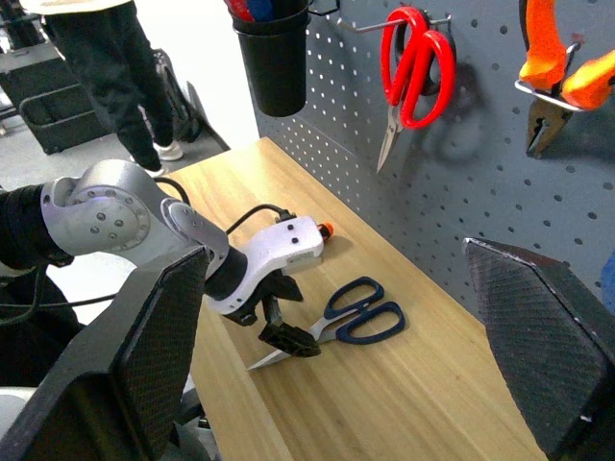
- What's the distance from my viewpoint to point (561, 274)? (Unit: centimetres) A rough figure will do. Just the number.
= 7
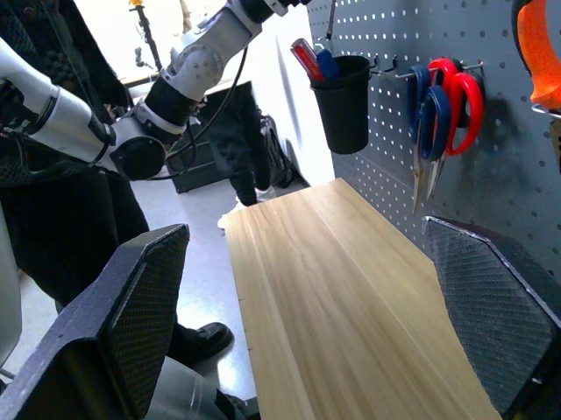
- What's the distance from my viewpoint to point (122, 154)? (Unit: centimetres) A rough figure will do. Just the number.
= 40
